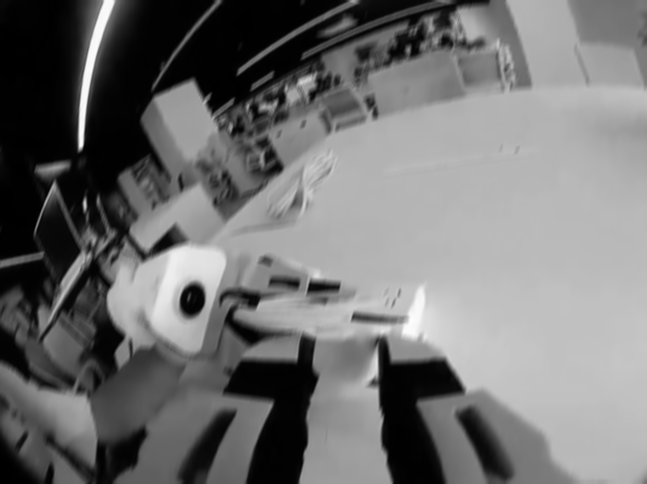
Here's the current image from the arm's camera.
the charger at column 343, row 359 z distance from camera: 0.157 meters
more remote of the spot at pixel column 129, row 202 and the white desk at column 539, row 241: The spot at pixel column 129, row 202
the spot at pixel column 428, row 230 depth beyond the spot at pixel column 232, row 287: 0.105 meters
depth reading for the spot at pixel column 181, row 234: 1.887 meters
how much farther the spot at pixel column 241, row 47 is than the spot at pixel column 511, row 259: 3.387 meters
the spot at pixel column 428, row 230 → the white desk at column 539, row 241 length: 0.136 meters
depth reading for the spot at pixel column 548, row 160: 0.265 meters
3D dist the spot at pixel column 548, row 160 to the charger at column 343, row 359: 0.402 meters
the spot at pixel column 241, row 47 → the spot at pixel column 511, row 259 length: 5.252 meters
